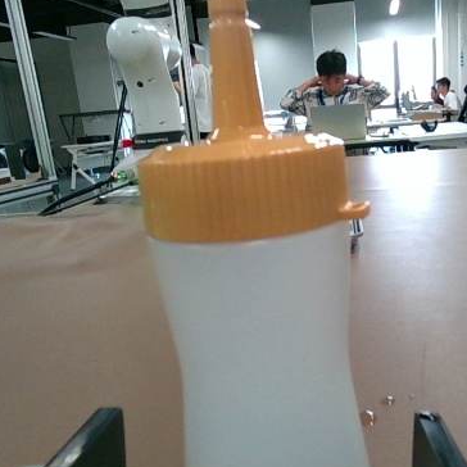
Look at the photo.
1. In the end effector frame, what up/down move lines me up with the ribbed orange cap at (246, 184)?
3.1 inches up.
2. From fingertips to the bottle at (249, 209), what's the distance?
3.5 inches.
